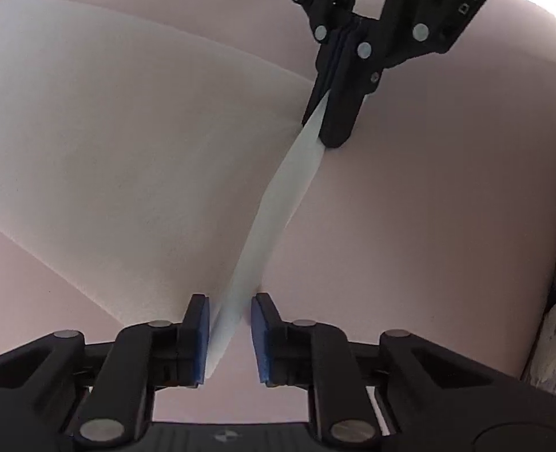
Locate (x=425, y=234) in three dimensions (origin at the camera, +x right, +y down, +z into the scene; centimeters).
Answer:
(6.8, 0.4, 18.9)

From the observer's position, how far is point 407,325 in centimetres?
17.4

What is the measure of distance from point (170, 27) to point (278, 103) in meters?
0.09

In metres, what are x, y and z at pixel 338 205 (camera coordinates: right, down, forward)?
(0.028, -0.009, 0.194)

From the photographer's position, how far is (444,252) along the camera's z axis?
0.19m

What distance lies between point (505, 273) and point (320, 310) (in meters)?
0.09

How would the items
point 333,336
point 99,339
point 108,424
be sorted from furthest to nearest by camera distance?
point 99,339 → point 333,336 → point 108,424

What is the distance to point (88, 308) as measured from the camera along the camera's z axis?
0.17m

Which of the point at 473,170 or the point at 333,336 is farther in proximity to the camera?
the point at 473,170

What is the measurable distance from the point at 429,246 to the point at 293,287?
0.07m

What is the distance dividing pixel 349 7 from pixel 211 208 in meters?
0.11

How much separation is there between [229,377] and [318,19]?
0.510 ft

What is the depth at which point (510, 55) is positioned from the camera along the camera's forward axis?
233mm

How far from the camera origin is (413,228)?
19.0 centimetres

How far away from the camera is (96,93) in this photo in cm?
21.9

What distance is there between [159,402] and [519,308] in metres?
0.17

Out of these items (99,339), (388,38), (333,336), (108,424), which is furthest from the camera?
(99,339)

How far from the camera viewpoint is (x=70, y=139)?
0.21 m

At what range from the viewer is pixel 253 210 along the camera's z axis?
0.629 feet

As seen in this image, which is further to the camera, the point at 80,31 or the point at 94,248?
the point at 80,31

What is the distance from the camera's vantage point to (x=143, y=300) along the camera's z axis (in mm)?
176

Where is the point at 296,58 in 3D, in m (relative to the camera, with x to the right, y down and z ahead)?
(0.012, -0.093, 0.226)

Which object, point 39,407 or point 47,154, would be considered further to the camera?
point 47,154
